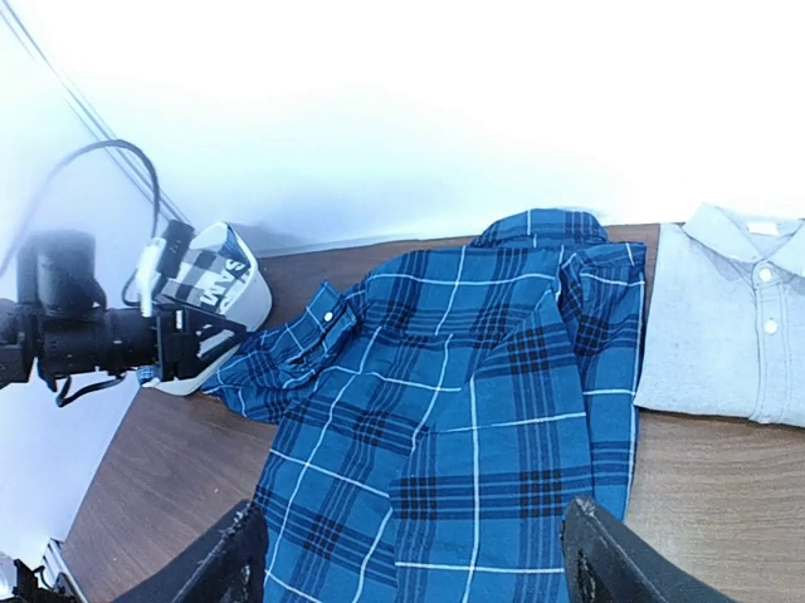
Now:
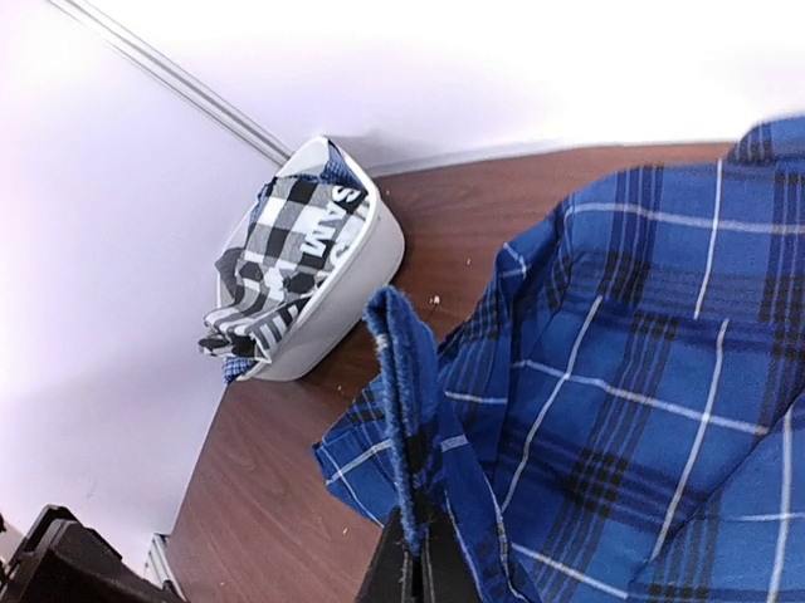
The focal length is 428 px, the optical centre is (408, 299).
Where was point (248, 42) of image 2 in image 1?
[184, 143]
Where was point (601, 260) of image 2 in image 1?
[384, 306]
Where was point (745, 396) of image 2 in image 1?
[457, 372]
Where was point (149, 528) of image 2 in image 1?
[46, 533]
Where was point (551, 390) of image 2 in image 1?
[348, 380]
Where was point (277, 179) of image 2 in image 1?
[188, 249]
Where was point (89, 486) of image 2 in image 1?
[0, 481]
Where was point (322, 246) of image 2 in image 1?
[215, 299]
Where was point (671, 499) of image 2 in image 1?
[413, 431]
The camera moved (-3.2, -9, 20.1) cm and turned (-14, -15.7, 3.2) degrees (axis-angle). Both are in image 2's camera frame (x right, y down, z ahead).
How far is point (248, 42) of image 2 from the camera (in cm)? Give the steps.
In image 1: (184, 143)
Lens distortion: too large to triangulate
Depth by eye ≈ 44.6 cm
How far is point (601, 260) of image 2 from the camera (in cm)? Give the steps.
In image 1: (384, 306)
Lens distortion: too large to triangulate
Depth by eye ≈ 28.4 cm
